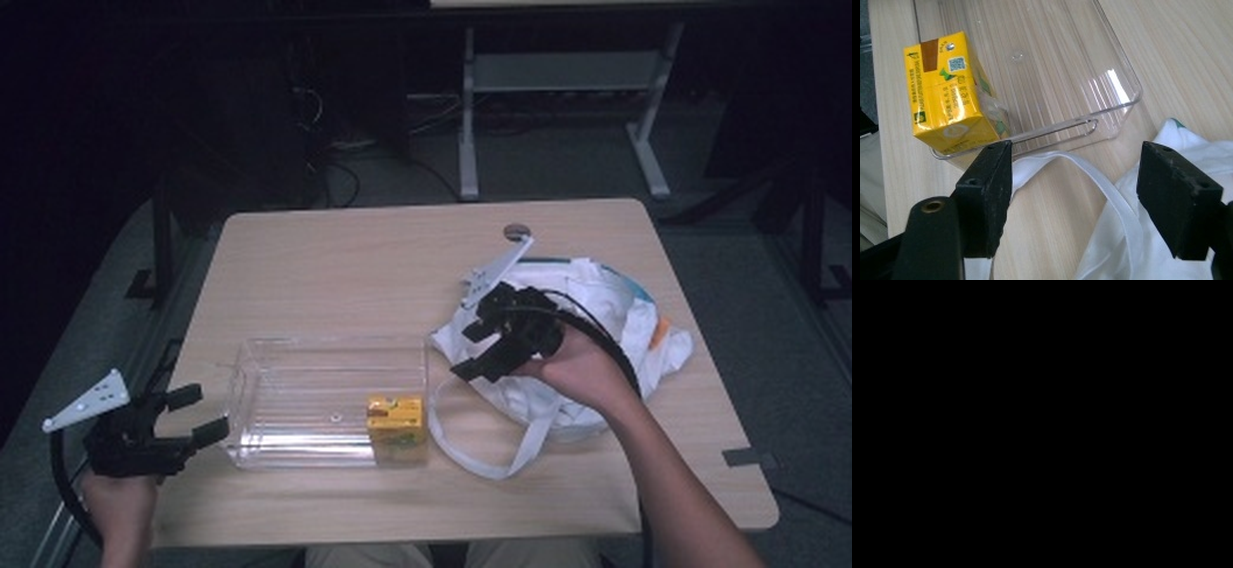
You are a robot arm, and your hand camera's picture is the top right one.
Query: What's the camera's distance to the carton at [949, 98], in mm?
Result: About 145 mm.
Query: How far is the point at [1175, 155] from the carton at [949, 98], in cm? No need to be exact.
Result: About 12 cm.
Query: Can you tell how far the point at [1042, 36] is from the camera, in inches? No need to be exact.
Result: About 12 in.
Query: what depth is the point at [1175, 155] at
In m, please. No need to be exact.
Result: About 0.09 m.
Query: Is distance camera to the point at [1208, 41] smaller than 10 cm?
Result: No.
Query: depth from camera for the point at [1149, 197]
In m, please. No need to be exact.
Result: About 0.09 m.
